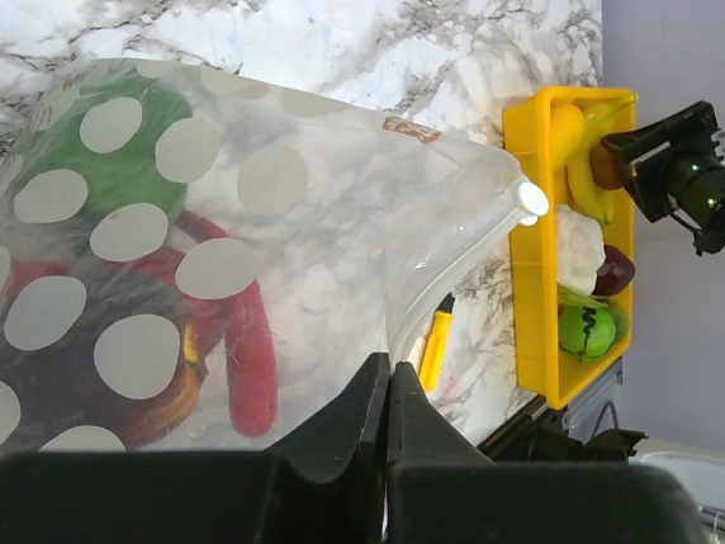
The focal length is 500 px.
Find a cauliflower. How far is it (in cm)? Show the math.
Pixel: (581, 254)
Endpoints: (579, 215), (582, 295)
Size in the image = √((582 − 579)² + (295 − 215)²) = 80 px
Real size ≈ 9.4 cm
Distance = focal length × real size / size in the image = 500 × 9.4 / 80 = 58.8 cm
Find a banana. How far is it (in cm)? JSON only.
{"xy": [592, 202], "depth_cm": 64.9}
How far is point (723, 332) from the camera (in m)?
0.76
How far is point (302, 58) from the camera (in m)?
0.36
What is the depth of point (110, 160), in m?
0.21
